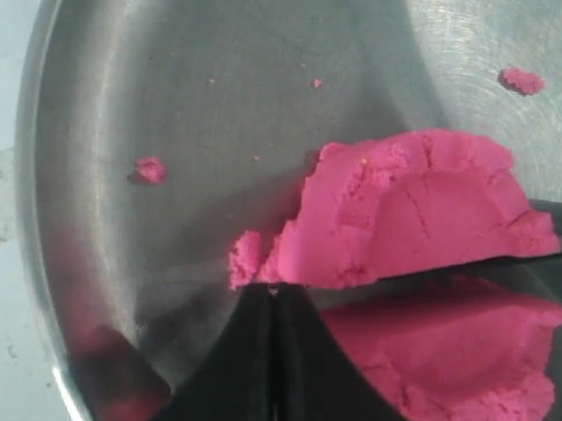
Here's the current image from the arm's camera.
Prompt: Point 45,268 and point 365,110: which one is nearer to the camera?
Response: point 45,268

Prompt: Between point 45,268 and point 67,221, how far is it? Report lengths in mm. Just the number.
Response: 12

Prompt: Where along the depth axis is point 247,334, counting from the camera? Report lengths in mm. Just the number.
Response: 94

